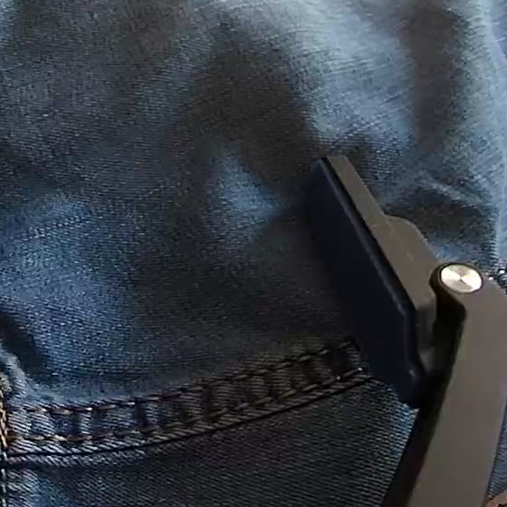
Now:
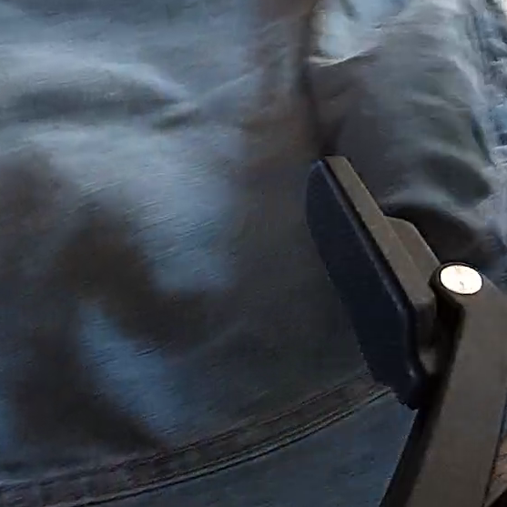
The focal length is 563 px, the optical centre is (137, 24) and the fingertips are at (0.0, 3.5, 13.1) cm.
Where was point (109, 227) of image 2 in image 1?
[250, 53]
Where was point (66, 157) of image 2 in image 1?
out of view
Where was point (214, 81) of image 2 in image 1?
out of view
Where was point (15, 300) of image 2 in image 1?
[126, 146]
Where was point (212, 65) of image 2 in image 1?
out of view
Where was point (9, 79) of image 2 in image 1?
out of view
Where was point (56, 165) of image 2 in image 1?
out of view
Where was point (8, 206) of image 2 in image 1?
[120, 23]
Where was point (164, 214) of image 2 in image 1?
[311, 44]
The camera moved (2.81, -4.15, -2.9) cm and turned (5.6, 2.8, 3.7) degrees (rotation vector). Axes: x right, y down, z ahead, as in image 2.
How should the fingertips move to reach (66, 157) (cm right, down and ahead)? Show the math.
Match in image 1: out of view, so can't triangulate
Depth by eye ≈ 16.7 cm
Right of the camera = (x - centre x) * depth / focal length = (66 - 137) * 16.7 / 563 = -2.1 cm
Down from the camera = (y - centre y) * depth / focal length = (157 - 24) * 16.7 / 563 = 3.9 cm
From the fingertips = (right, down, depth) - fingertips = (-2.1, 3.9, 16.7) - (0.0, 3.5, 13.1) = (-2.1, 0.4, 3.6) cm
Between the fingers? no
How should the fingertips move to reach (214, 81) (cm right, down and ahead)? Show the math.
Match in image 1: out of view, so can't triangulate
Depth by eye ≈ 21.2 cm
Right of the camera = (x - centre x) * depth / focal length = (214 - 137) * 21.2 / 563 = 2.9 cm
Down from the camera = (y - centre y) * depth / focal length = (81 - 24) * 21.2 / 563 = 2.1 cm
From the fingertips = (right, down, depth) - fingertips = (2.9, 2.1, 21.2) - (0.0, 3.5, 13.1) = (2.9, -1.4, 8.1) cm
Between the fingers? no
